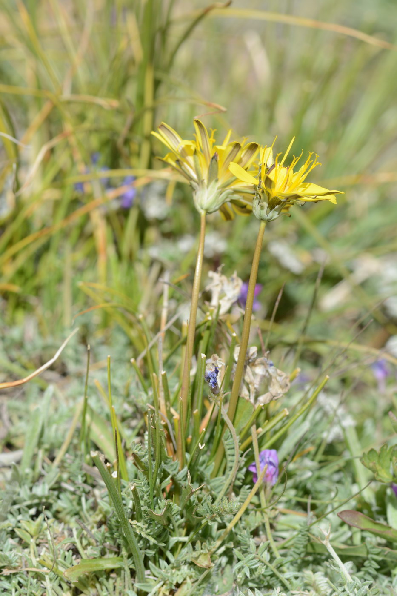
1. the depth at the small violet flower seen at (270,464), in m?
0.219 m
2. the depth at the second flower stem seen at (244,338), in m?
0.189 m
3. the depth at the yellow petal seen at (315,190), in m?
0.179 m
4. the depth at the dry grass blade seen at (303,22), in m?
0.312 m
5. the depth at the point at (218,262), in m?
0.349 m
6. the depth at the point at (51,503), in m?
0.234 m
